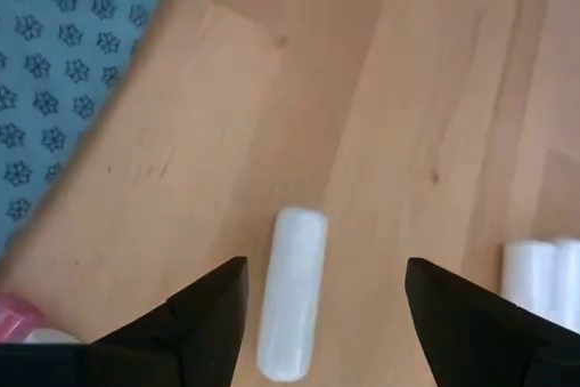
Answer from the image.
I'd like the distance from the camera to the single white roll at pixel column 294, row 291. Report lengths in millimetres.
The depth is 187 mm.

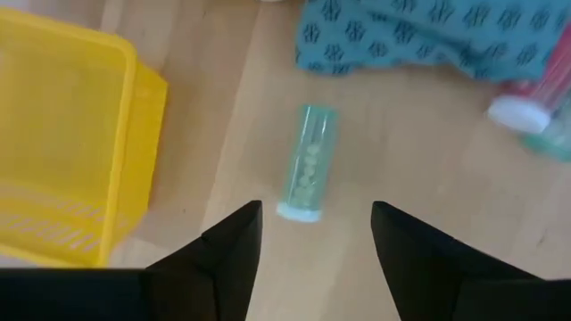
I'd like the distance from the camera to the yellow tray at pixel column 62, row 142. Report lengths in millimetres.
The depth is 183 mm.

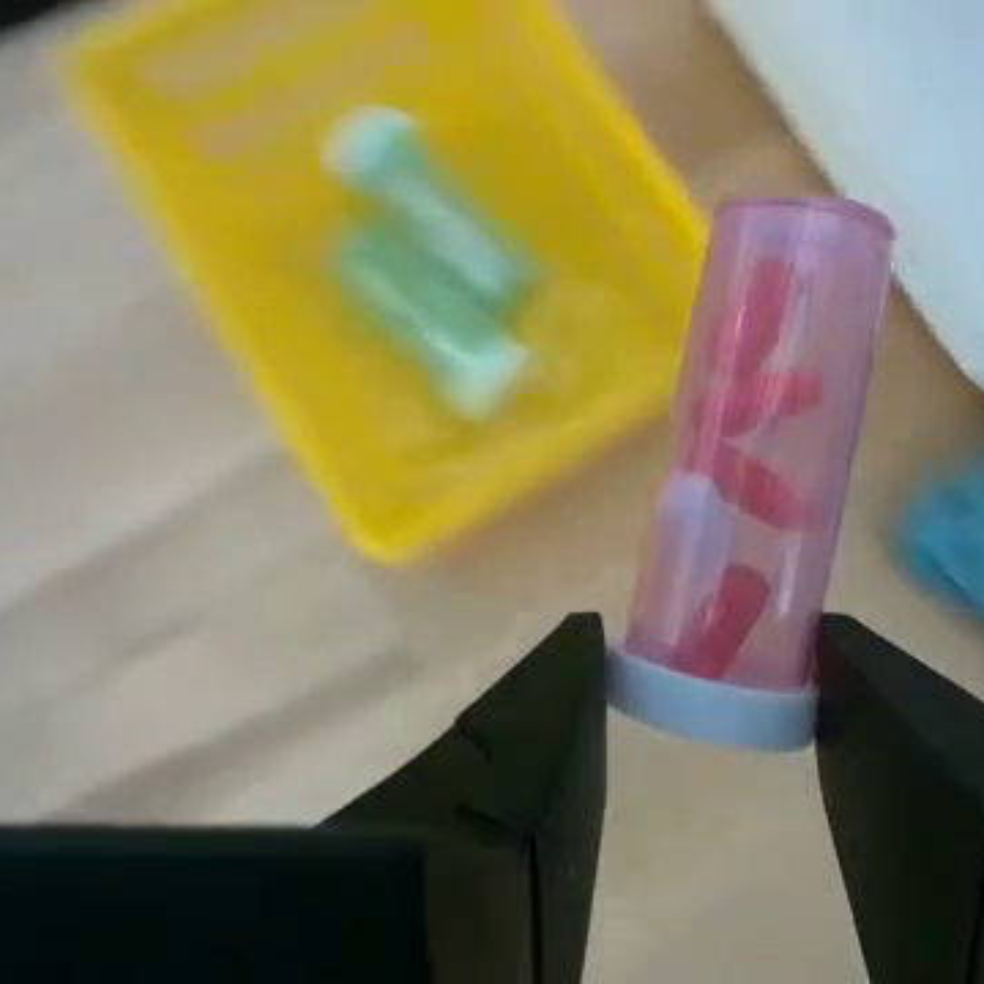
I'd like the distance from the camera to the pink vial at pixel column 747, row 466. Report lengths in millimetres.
The depth is 105 mm.

